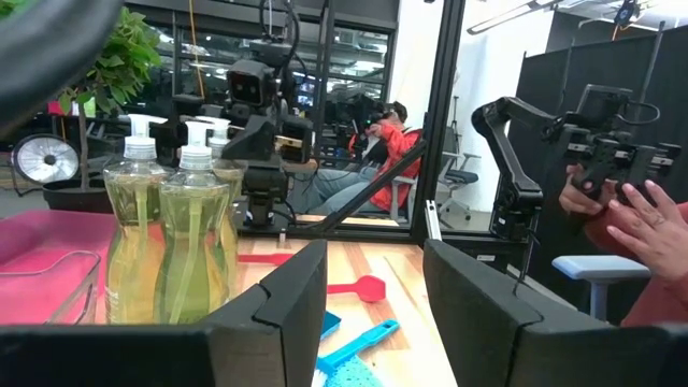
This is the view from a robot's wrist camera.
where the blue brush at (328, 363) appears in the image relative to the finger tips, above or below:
below
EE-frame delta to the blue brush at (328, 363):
left by 2.9 cm; down by 21.8 cm; forward by 17.1 cm
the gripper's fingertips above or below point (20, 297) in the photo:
above
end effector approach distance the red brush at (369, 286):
35.1 cm
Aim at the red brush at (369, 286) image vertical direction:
down
